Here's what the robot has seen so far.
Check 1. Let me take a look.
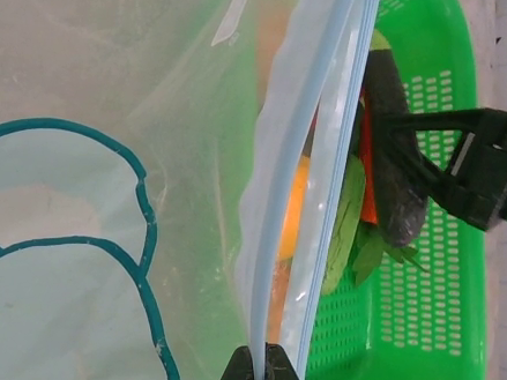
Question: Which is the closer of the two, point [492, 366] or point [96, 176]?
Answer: Point [96, 176]

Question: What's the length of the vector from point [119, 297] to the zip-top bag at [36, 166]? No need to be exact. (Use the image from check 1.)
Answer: About 4 inches

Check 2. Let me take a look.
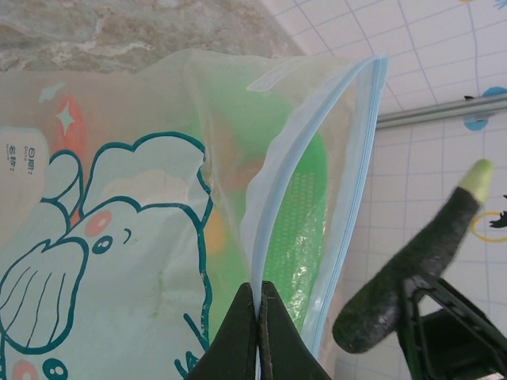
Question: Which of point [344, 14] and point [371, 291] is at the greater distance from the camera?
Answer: Point [344, 14]

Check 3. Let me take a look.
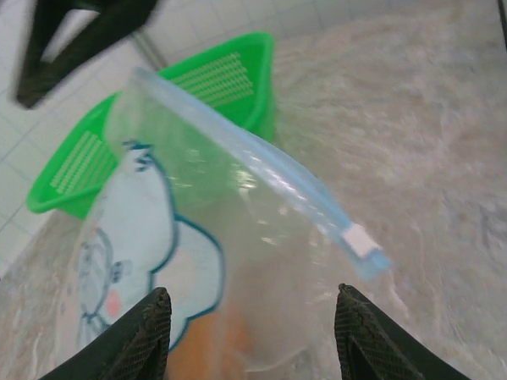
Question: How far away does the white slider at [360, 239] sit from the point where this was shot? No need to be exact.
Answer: About 6 inches

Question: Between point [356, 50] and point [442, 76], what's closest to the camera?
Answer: Point [442, 76]

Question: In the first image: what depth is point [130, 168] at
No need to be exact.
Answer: About 11 inches

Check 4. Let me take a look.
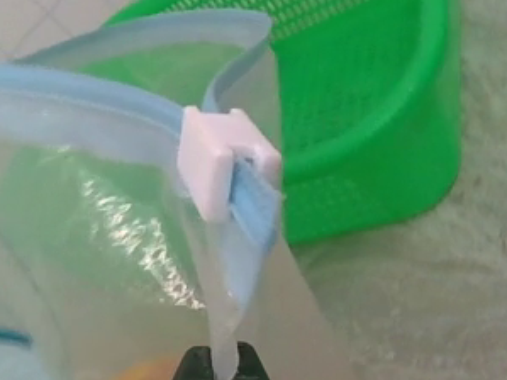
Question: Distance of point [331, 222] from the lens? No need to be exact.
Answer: About 15 inches

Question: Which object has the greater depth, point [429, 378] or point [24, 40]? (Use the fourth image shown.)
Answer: Point [24, 40]

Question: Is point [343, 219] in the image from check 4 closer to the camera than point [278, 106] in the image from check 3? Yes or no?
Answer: Yes

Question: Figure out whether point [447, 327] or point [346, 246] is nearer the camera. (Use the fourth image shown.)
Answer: Point [447, 327]

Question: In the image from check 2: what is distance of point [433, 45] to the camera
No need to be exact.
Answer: About 24 inches

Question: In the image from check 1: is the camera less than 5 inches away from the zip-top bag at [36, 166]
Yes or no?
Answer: No

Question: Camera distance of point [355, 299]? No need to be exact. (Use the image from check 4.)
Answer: About 14 inches

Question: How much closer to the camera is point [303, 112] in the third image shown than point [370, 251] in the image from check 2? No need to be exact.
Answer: 13 inches

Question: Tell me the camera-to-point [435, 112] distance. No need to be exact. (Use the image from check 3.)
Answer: About 14 inches

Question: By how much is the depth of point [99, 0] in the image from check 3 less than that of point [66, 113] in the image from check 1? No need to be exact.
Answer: 4 inches

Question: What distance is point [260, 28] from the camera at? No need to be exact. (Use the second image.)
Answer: About 21 inches

